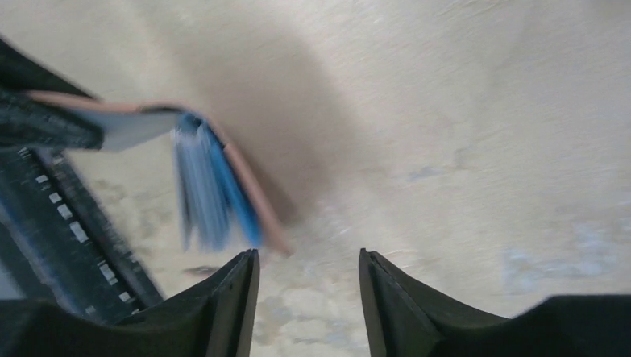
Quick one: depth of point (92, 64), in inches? 10.5 inches
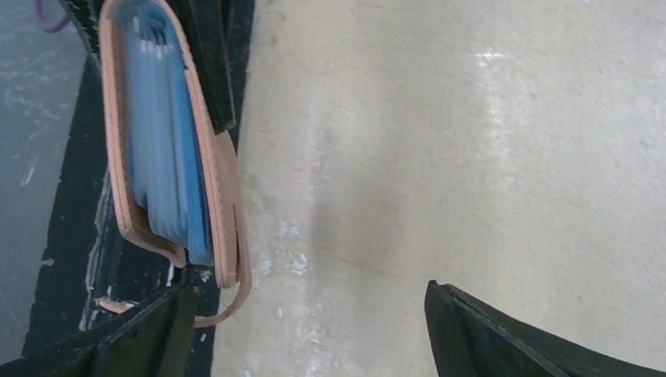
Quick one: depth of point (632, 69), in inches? 10.4 inches
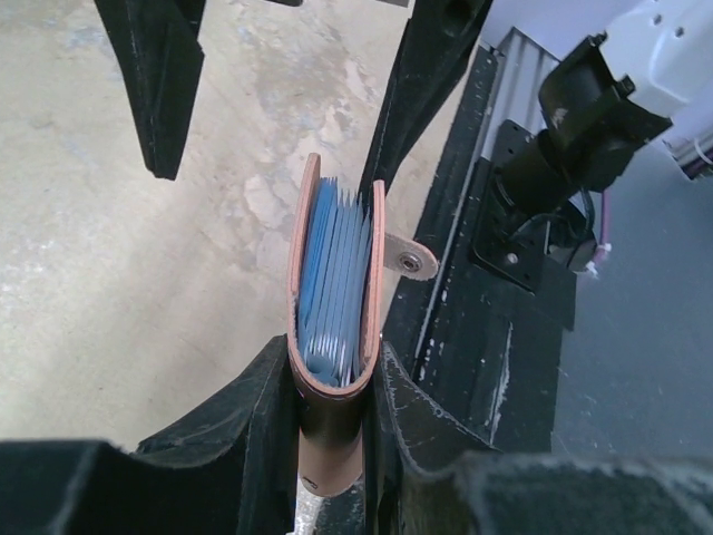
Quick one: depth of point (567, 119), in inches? 14.2 inches
